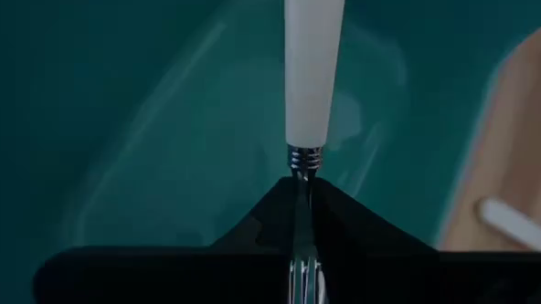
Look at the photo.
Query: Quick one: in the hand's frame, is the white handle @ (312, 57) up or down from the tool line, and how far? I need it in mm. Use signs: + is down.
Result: -50
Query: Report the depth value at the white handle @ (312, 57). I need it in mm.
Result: 77
